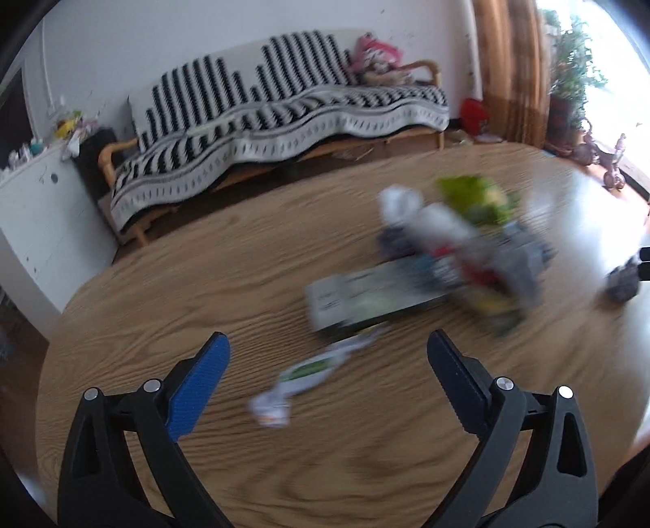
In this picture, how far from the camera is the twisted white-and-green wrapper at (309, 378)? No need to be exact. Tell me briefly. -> I'd estimate 15 centimeters.
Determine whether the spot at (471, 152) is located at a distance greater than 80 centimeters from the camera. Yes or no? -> No.
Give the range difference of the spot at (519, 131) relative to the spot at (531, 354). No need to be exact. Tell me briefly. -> About 123 centimeters further away.
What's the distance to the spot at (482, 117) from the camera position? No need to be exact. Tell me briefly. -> About 165 centimeters.
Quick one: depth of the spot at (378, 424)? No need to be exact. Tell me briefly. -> 13 centimeters from the camera.
